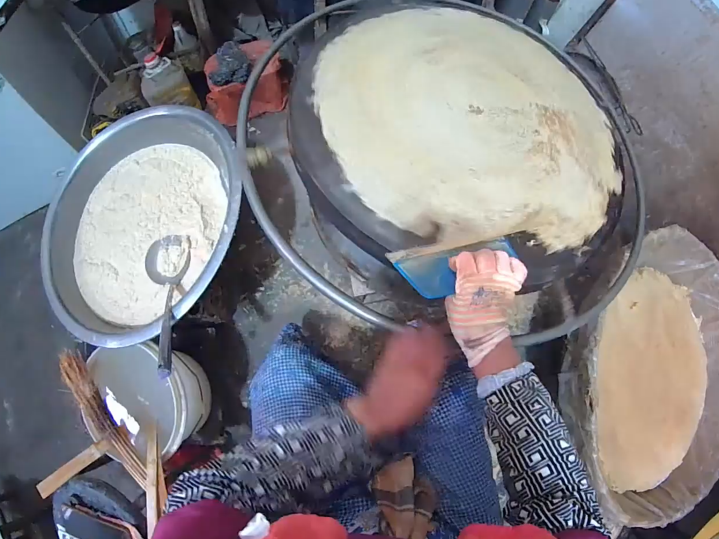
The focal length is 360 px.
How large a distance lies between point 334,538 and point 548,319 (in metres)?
1.02

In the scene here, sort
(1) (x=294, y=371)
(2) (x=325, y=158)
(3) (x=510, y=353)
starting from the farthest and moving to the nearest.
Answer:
(1) (x=294, y=371) > (2) (x=325, y=158) > (3) (x=510, y=353)

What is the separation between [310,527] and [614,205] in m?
0.66

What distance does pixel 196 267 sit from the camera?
2.271 feet

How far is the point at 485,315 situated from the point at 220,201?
636mm

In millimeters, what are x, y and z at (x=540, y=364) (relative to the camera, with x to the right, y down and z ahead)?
(565, 290, 982)

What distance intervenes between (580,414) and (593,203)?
0.40 m

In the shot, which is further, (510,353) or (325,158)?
(325,158)

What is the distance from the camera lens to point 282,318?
0.97 meters

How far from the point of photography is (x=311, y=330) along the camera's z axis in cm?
97.2

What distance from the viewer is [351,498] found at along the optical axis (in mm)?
415

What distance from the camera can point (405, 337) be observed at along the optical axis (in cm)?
45.8

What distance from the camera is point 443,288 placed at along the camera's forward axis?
40.5cm

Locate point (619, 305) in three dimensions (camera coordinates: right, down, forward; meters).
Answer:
(0.637, 0.074, 0.704)

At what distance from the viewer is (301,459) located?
337mm

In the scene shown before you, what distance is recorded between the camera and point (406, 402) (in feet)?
1.33

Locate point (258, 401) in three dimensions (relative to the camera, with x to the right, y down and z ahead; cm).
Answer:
(-16.9, 21.2, 53.8)

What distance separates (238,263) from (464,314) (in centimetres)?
78.7

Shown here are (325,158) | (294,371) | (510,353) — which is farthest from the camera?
(294,371)

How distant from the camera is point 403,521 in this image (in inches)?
13.05

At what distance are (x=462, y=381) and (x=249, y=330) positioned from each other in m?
0.67
